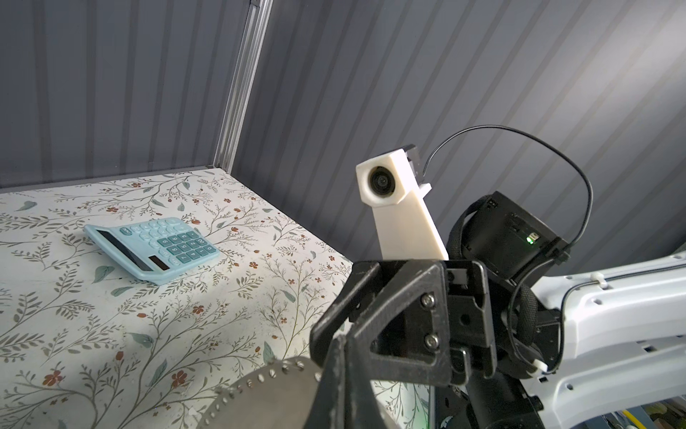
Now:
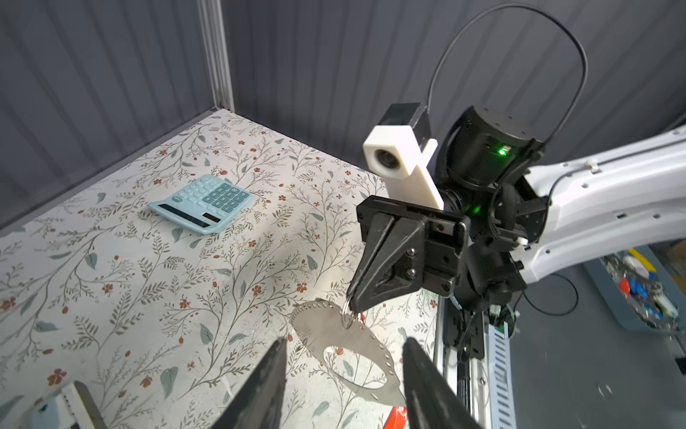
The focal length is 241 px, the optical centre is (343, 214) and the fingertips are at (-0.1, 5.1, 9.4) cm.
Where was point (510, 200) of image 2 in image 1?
[529, 304]
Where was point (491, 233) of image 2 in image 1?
[507, 341]
